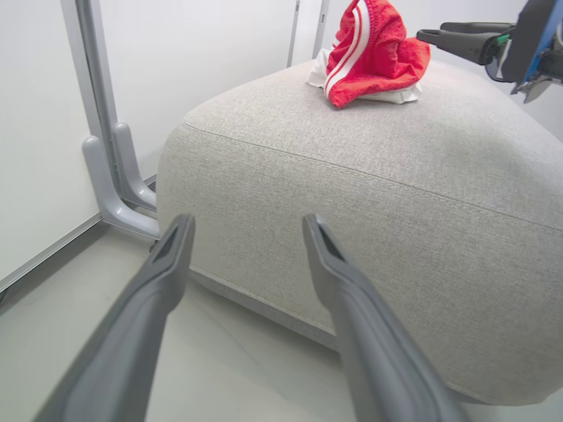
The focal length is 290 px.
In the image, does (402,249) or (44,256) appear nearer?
(402,249)

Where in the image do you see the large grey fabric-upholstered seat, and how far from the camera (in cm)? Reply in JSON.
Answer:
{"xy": [410, 193], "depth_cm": 28.3}

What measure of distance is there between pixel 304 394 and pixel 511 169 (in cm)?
39.2

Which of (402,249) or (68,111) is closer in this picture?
(402,249)

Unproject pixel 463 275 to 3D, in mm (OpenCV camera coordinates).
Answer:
(165, 59, 277)

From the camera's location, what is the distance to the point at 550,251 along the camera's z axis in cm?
25.5

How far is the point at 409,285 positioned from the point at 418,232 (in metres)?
0.057

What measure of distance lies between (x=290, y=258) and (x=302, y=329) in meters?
0.144

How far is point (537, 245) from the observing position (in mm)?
257

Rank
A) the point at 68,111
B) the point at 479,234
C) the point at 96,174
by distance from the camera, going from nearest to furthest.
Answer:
the point at 479,234, the point at 68,111, the point at 96,174

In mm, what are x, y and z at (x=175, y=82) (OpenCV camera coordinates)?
(-264, -322, 685)

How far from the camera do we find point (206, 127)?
0.356 meters

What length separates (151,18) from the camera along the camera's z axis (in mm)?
552

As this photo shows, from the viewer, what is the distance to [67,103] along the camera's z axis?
0.437 metres

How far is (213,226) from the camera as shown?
374mm

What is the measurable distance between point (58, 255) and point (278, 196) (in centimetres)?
54.4

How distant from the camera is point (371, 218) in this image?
0.958 ft

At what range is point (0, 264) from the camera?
0.408 m
